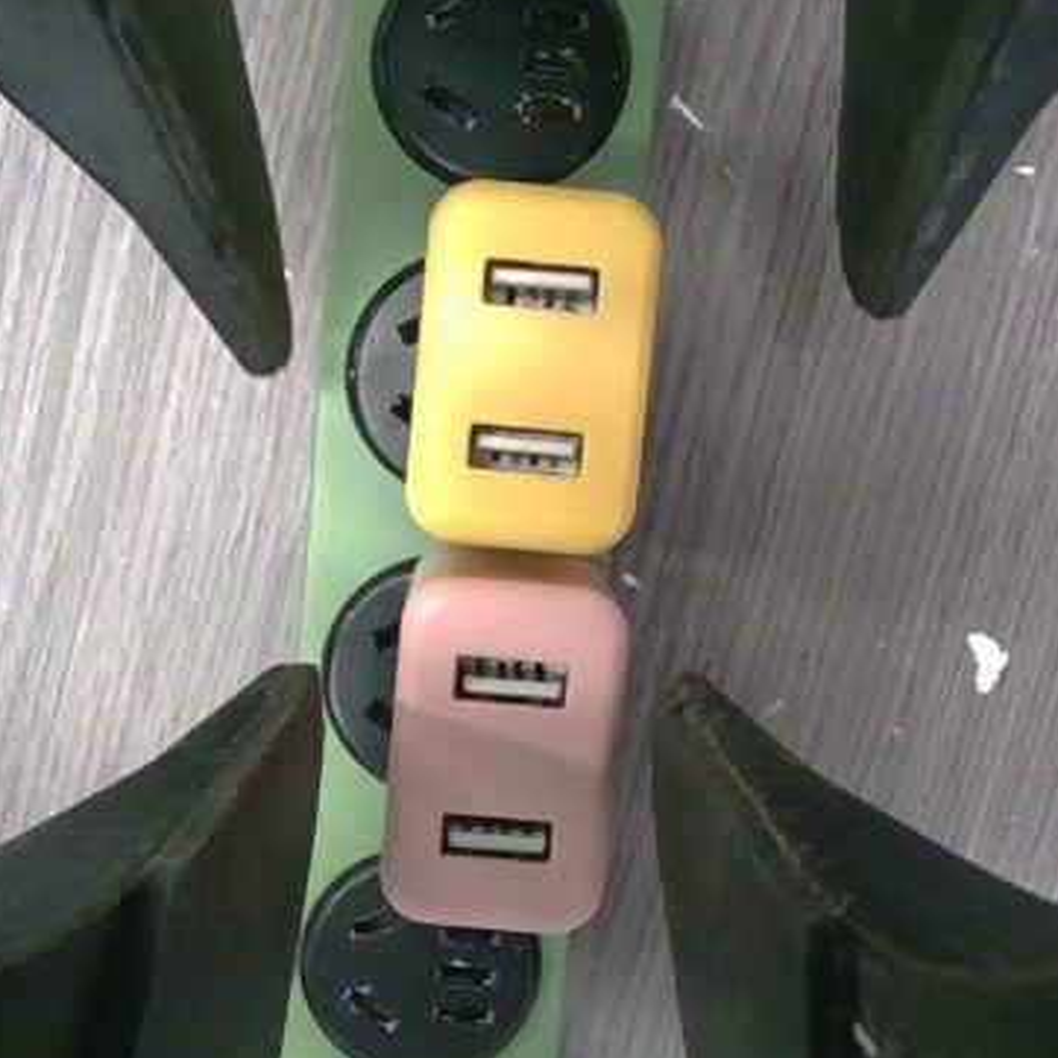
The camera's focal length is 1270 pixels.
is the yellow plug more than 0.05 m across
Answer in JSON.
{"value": false}
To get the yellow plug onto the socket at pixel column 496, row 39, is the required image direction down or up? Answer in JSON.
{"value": "up"}
